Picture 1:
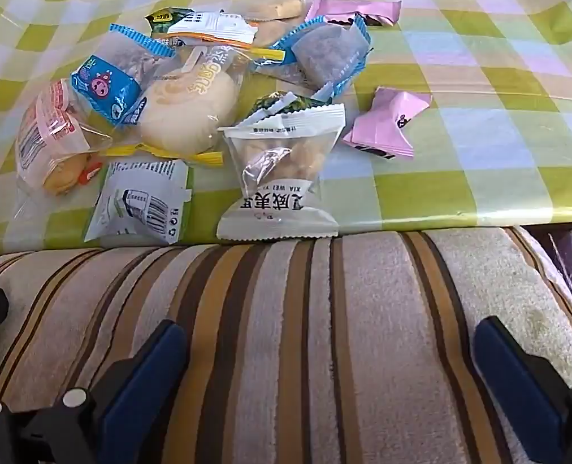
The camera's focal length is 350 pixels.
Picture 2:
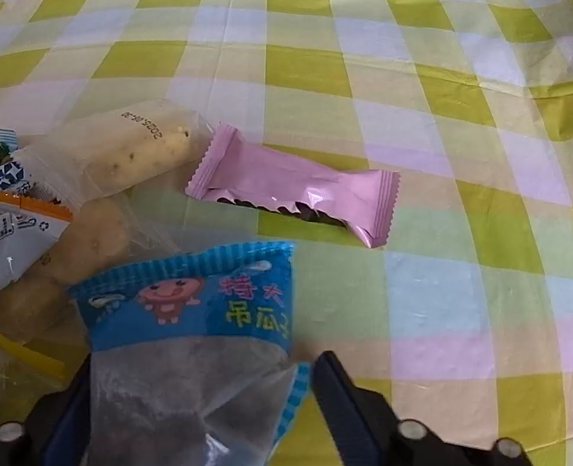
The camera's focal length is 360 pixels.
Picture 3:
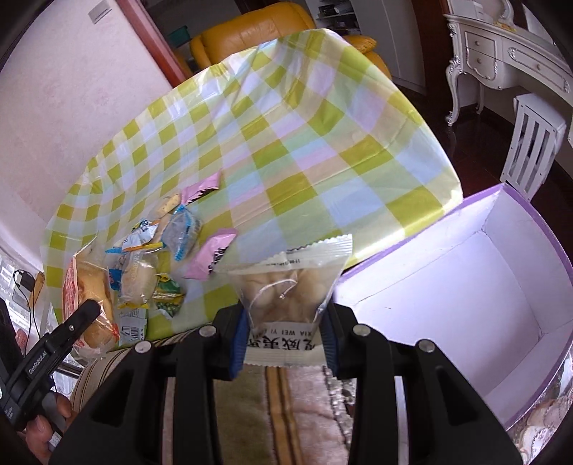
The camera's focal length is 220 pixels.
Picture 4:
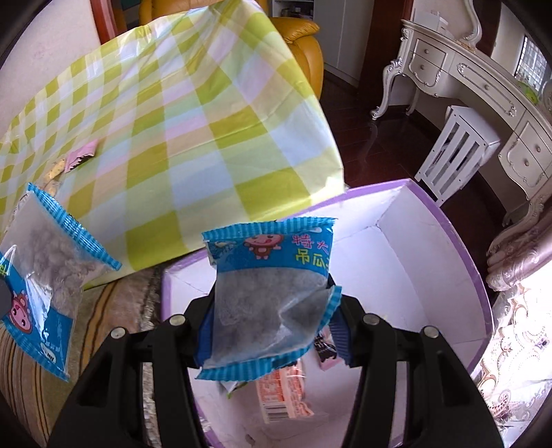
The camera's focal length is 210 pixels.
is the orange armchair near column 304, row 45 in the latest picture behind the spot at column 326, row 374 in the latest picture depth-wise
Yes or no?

yes

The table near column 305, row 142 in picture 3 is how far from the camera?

approximately 322 mm

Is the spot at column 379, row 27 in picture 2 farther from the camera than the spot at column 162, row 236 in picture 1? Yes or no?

yes

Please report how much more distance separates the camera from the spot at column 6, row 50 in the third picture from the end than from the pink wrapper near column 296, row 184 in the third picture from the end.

approximately 71 mm

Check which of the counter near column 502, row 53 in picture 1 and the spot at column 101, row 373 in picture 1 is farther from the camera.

the counter near column 502, row 53 in picture 1

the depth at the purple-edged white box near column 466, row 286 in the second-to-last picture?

approximately 242 mm

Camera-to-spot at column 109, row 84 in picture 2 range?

approximately 193 mm

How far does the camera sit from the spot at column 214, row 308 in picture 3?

approximately 222 mm

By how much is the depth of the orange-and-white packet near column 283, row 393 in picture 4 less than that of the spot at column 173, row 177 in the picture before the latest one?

284 mm

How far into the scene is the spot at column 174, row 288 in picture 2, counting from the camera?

approximately 95 mm

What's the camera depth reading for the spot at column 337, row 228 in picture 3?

approximately 221 mm

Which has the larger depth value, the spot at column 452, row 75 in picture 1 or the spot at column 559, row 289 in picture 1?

the spot at column 452, row 75 in picture 1

